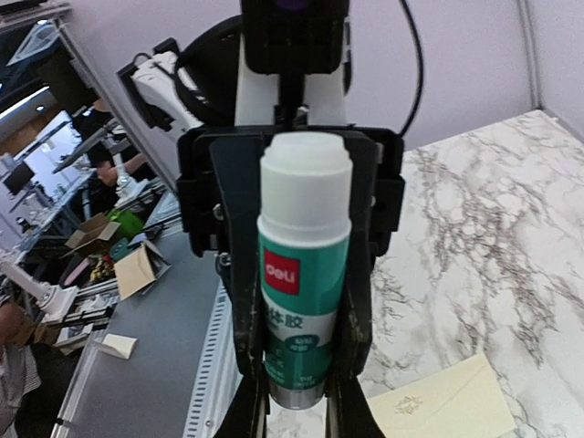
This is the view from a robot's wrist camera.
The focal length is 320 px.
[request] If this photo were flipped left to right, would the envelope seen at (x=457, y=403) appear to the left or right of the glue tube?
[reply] Left
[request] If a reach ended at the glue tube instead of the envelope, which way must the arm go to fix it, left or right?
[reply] Right
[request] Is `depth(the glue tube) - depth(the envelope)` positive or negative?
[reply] Negative
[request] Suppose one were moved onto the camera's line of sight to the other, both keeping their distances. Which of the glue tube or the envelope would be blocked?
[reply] The envelope
